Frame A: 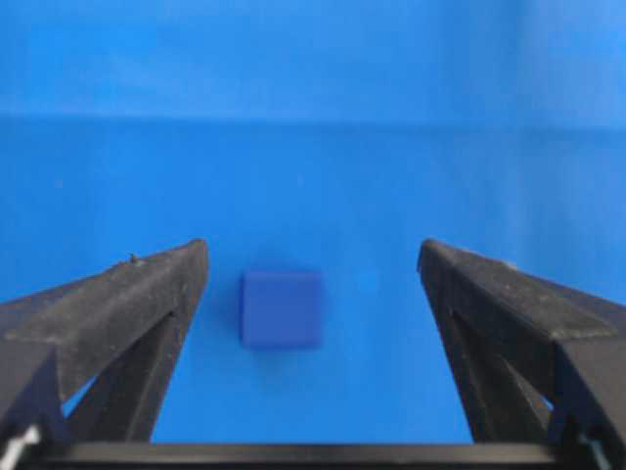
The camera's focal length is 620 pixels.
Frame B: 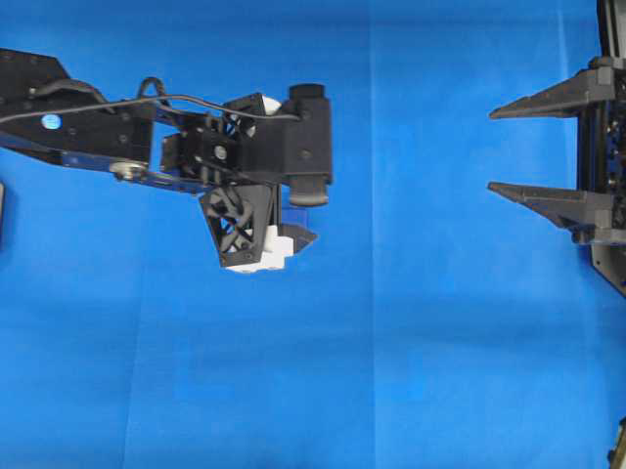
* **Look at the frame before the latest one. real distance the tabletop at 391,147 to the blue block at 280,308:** 11.4 cm
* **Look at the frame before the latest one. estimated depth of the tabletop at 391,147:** 34.3 cm
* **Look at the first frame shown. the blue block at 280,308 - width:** 3.9 cm
